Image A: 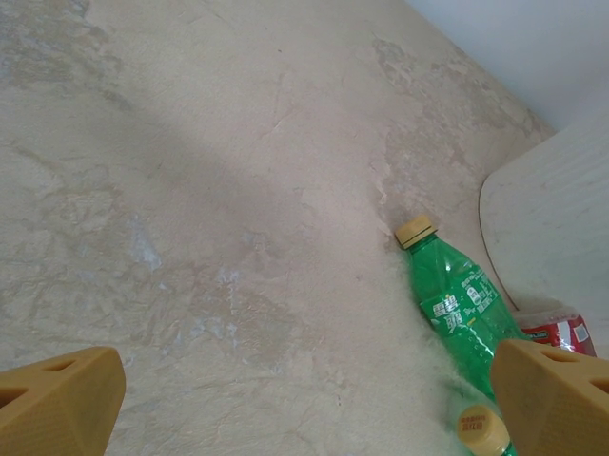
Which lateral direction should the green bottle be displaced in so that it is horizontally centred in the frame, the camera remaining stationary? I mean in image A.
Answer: left
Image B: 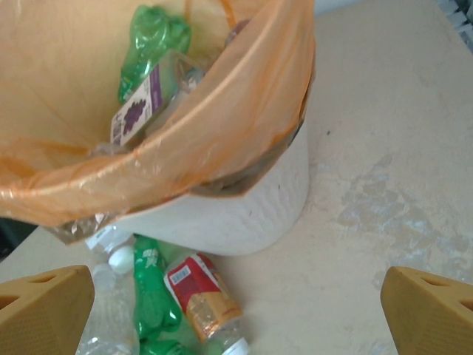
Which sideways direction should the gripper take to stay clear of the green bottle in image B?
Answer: right
